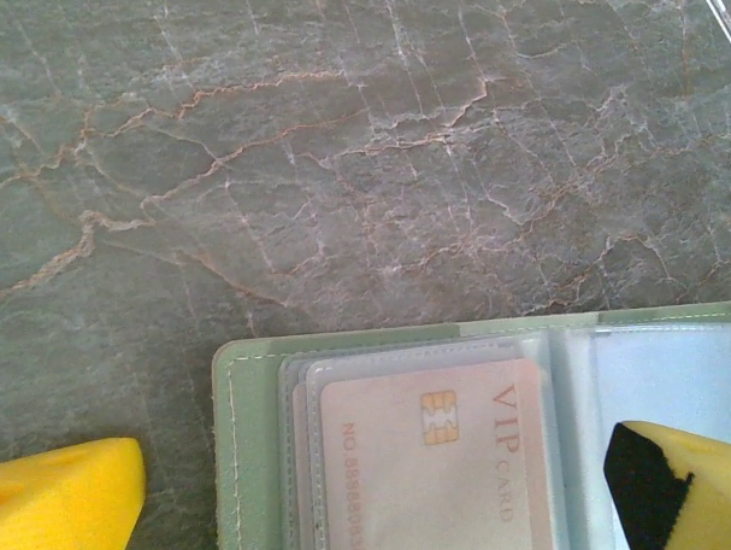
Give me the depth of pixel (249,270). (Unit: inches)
Approx. 4in.
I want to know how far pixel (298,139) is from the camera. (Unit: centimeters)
Approx. 11cm.
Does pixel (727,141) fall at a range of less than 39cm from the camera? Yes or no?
Yes.
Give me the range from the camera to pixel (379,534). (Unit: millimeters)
Approx. 103mm.
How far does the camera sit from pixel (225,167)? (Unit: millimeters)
Approx. 109mm.
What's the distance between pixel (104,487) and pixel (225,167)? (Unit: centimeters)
Approx. 7cm.
